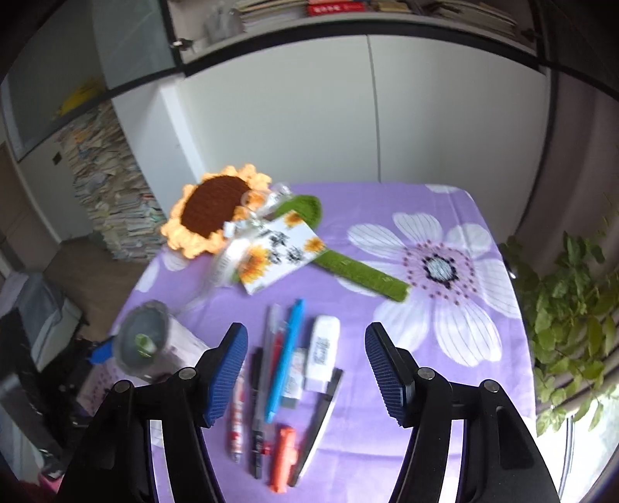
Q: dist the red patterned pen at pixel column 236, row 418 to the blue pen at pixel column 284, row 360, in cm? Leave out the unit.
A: 7.7
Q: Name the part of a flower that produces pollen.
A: The anther, part of the stamen
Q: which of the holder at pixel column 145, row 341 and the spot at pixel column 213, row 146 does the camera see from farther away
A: spot at pixel column 213, row 146
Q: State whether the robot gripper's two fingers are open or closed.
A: Open, with a gap between them
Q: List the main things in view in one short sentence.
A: A crocheted sunflower, a card, several pens, a white eraser-like block and a cup are on a table, with a leafy plant to the right and stacked papers behind.
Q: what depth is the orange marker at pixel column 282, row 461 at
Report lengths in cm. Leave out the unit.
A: 15.2
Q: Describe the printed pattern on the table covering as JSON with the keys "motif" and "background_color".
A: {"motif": "large white flower", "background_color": "purple"}
